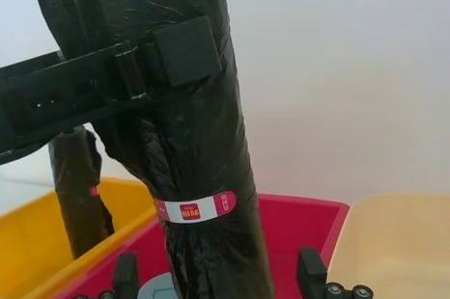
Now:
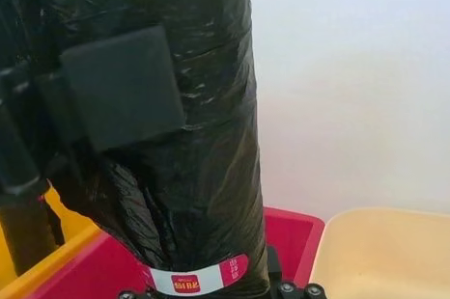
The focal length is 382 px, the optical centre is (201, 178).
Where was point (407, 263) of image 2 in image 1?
[430, 244]
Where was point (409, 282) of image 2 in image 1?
[435, 262]
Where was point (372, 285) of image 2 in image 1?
[398, 266]
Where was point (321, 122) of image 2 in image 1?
[343, 119]
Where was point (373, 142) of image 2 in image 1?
[393, 135]
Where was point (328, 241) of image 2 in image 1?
[353, 221]
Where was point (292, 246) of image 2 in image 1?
[320, 229]
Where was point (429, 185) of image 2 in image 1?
out of view
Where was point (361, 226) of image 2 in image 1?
[384, 210]
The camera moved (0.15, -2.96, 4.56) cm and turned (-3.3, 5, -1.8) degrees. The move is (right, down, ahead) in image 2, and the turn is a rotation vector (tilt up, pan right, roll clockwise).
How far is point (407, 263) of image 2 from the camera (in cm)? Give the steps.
In image 1: (430, 244)
Lens distortion: small
With the camera's turn undone = (430, 244) rotated by (3.3, -5, 1.8) degrees = (383, 225)
Shift in y = 225 − 263 = -38 px
Pixels from centre = 225 − 178 = 47 px
Depth = (focal length × move down − pixels from centre × move ahead) / shift = (382 × (-2.96) − 47 × 4.56) / (-38) = (-1130.72 − 214.32) / (-38) = -1345.04 / (-38) = 35.4 cm
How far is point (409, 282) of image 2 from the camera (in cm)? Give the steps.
In image 1: (435, 262)
Lens distortion: small
With the camera's turn undone = (435, 262) rotated by (3.3, -5, 1.8) degrees = (387, 242)
Shift in y = 242 − 282 = -40 px
Pixels from centre = 242 − 178 = 64 px
Depth = (focal length × move down − pixels from centre × move ahead) / shift = (382 × (-2.96) − 64 × 4.56) / (-40) = (-1130.72 − 291.84) / (-40) = -1422.56 / (-40) = 35.6 cm
